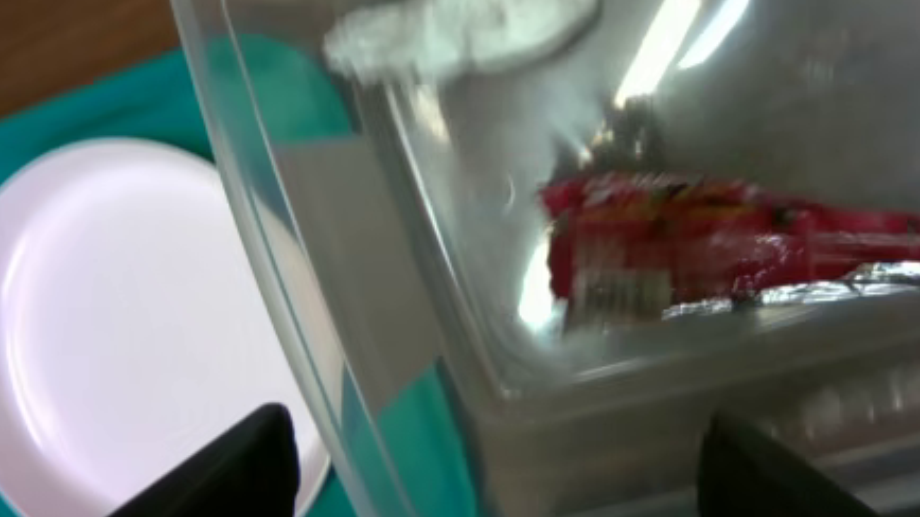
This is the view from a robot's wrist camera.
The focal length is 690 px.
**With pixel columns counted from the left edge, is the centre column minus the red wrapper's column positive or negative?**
negative

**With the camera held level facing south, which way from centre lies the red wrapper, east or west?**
west

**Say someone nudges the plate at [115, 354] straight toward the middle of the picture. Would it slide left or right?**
right

